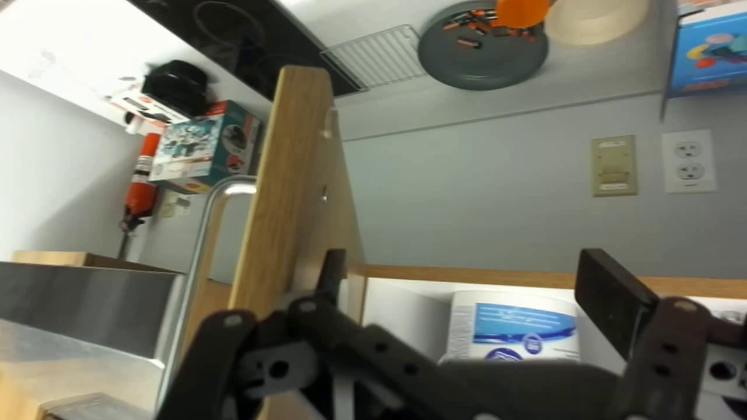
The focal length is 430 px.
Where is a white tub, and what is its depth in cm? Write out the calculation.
Position in the image: (513, 326)
Edges: (448, 325), (577, 326)
Size in the image = √((577 − 448)² + (326 − 325)²) = 129 px
Real size ≈ 13.4 cm
Distance from the camera = focal length × real size / size in the image = 430 × 13.4 / 129 = 44.7 cm
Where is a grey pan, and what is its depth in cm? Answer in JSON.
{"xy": [484, 65], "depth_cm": 89.7}
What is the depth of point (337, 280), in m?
0.131
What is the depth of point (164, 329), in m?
0.378
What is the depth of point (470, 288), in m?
0.497
